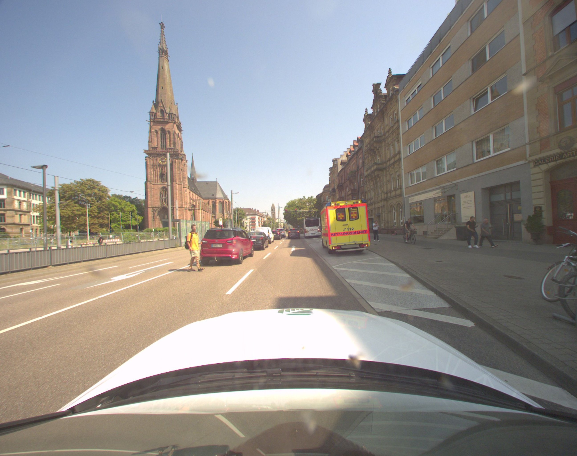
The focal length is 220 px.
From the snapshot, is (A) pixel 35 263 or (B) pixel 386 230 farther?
(B) pixel 386 230

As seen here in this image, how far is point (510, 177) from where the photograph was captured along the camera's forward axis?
1302 centimetres

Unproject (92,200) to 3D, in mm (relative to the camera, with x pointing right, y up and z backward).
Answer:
(-58832, 7599, -63326)

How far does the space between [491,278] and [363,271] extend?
3.08m

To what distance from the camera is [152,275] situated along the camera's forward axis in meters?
7.35

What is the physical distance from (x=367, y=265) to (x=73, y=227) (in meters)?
88.2

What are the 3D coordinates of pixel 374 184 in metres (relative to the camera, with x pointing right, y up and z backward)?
(12.98, 6.52, -33.95)

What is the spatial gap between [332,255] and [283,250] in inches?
189

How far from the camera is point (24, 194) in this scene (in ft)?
247

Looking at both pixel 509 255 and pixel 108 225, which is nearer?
pixel 509 255

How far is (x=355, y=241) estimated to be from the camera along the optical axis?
11.0 m

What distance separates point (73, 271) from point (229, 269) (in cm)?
778

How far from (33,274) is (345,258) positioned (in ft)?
43.8

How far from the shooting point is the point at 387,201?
97.8 ft

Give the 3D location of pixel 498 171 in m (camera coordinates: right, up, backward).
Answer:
(13.10, 3.48, -13.73)

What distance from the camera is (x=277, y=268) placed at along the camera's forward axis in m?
8.09

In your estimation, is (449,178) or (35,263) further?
(449,178)

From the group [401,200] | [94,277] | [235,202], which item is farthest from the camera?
[235,202]

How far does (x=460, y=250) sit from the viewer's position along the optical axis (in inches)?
414

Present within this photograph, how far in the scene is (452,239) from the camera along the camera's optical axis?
53.4 ft

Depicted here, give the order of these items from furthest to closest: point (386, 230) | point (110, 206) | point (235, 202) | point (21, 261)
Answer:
point (110, 206) > point (235, 202) > point (386, 230) > point (21, 261)

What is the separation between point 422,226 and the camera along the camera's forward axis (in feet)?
72.1

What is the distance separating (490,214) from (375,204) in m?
18.9
